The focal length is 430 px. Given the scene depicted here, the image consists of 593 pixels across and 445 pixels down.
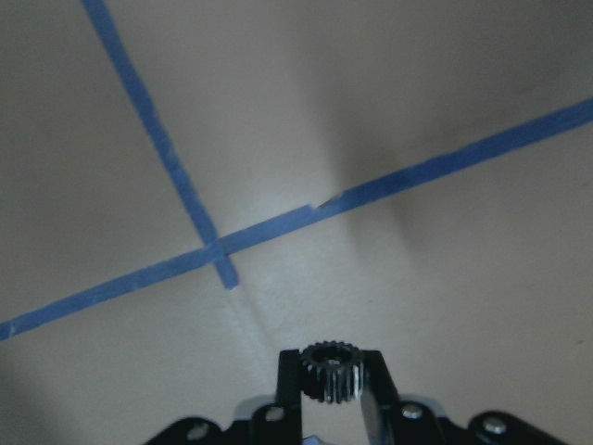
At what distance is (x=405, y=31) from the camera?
7.19 inches

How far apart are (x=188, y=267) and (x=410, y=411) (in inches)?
5.71

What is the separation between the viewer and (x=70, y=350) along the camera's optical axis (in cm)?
25.2

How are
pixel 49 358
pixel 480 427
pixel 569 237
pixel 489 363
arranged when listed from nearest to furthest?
pixel 480 427, pixel 569 237, pixel 489 363, pixel 49 358

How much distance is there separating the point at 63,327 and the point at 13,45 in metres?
0.151

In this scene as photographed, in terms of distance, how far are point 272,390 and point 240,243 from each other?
0.292ft

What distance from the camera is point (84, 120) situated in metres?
0.210

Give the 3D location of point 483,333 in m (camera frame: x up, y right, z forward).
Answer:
(-0.056, 0.094, 0.218)

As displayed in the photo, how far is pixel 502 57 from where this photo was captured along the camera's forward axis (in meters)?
0.181

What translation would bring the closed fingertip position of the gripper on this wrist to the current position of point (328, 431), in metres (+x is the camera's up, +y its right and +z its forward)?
(-0.061, 0.005, 0.084)

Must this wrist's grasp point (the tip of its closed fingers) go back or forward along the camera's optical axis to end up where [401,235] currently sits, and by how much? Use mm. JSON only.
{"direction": "forward", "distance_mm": 48}

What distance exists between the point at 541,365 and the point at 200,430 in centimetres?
18.9

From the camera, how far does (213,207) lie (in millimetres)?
215

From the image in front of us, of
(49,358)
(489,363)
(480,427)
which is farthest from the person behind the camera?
(49,358)

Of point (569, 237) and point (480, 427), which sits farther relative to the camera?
point (569, 237)

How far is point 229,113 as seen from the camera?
20.1cm

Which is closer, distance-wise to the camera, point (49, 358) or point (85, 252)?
point (85, 252)

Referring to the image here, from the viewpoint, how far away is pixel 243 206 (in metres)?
0.213

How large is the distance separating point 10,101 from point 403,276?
0.213 meters

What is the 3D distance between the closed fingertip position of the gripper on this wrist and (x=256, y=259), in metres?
0.080

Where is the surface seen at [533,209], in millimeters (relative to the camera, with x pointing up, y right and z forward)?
(6, 108, 198)

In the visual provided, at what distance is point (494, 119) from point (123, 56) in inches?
6.69

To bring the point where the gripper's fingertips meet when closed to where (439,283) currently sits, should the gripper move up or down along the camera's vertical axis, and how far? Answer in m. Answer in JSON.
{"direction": "up", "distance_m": 0.028}

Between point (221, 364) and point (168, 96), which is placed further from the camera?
point (221, 364)

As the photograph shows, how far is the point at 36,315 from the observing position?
24.8 centimetres

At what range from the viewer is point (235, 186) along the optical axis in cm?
21.1

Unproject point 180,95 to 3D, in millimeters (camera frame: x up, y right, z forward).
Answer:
(59, -55, 201)
